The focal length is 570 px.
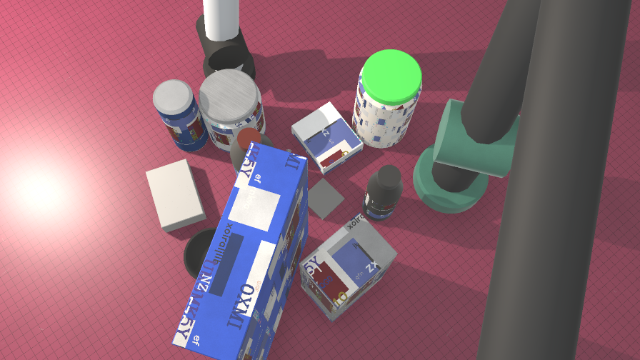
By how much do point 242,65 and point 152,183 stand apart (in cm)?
22.7

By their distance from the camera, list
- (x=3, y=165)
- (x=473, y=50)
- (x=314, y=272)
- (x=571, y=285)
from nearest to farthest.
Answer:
(x=571, y=285) < (x=314, y=272) < (x=3, y=165) < (x=473, y=50)

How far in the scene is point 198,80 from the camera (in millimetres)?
911

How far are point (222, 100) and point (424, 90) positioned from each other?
0.334m

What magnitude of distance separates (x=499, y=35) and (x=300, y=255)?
398mm

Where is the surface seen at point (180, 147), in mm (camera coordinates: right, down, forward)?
(-211, -49, 855)

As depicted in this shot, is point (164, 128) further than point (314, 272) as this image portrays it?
Yes

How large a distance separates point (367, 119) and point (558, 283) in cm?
46.5

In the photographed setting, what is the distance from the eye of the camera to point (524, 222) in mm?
384

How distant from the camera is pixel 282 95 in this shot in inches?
35.60

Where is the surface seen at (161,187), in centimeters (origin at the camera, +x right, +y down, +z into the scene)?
(-22.8, 1.1, 81.7)

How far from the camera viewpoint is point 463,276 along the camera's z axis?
0.809 metres

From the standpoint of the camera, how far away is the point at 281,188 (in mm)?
535

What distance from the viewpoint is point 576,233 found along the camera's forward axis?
1.228ft

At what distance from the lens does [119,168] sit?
2.809 feet

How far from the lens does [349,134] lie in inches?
33.57

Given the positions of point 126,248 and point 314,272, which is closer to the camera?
point 314,272
